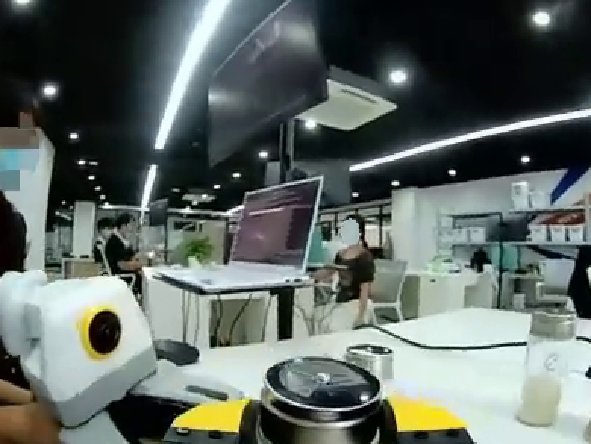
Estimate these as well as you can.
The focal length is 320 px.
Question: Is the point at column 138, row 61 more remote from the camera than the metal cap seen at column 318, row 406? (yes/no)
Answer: yes

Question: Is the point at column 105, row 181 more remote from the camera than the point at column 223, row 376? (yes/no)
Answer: yes

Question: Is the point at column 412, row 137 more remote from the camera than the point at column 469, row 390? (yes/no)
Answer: yes

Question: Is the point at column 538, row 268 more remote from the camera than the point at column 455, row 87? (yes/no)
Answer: yes

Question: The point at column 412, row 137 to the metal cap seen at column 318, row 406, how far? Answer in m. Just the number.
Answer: 5.10

